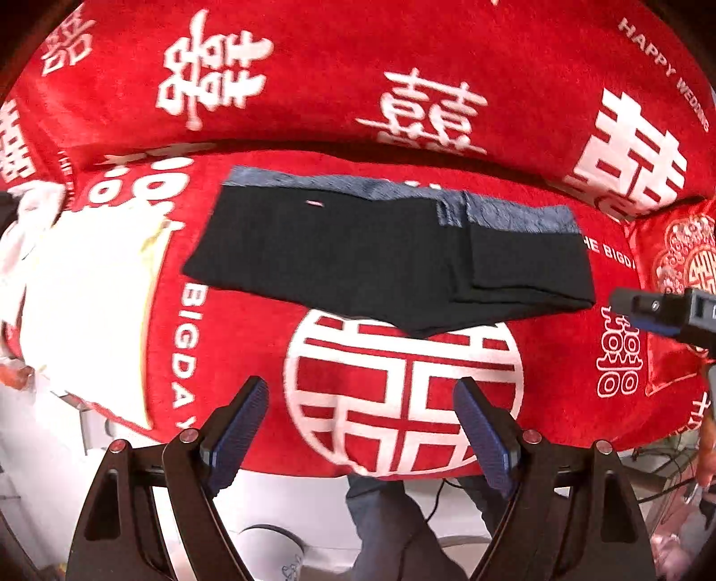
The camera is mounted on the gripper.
* **depth at the red sofa cover near <403, 403> (cm):** 32
* **pixel <478, 432> depth (from camera) (cm):** 9
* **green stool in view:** No
* **pixel <513, 158> / the backrest near <359, 76> distance (cm):** 27
